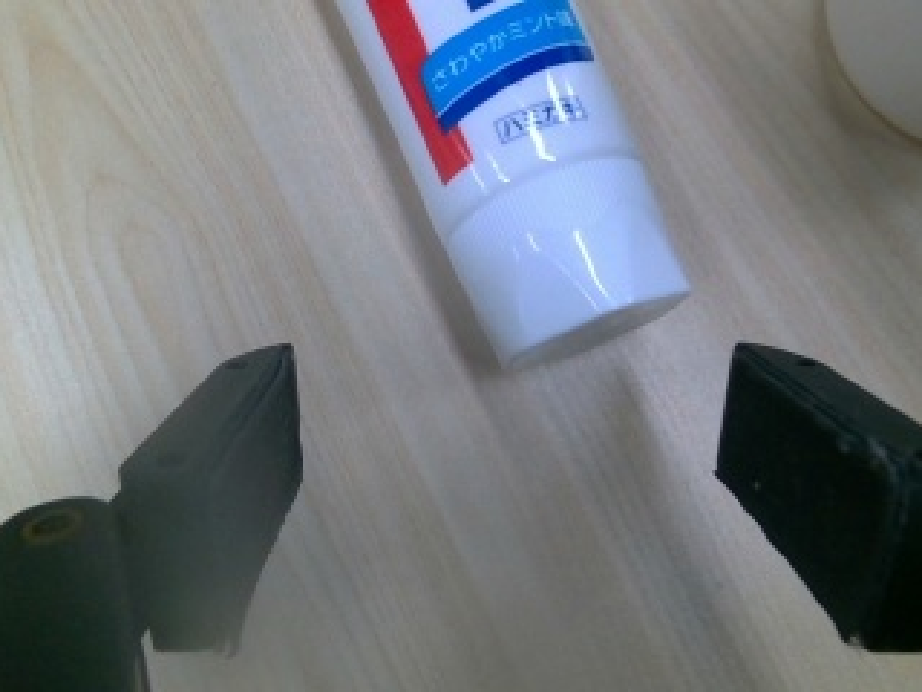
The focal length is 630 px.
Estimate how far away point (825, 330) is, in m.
0.137
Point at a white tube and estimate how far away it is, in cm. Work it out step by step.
Location: (488, 76)
Opposite edges: (423, 191), (618, 106)
Size in pixels = √((618 - 423)² + (191 - 106)²) = 213 px
Physical size ≈ 3.7 cm
Distance from the camera = focal length · physical size / size in pixels = 630 · 3.7 / 213 = 10.9 cm
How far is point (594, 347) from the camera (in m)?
0.138
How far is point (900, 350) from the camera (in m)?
0.136
